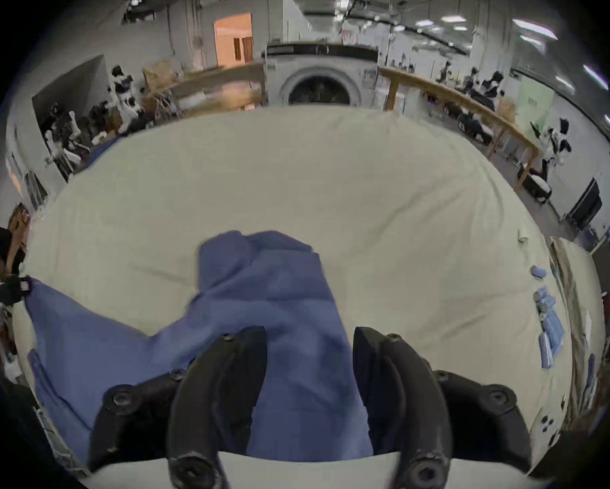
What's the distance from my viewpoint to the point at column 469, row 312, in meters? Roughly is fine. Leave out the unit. 0.16
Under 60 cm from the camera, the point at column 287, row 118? yep
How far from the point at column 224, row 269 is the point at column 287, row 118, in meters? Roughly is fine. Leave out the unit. 0.49
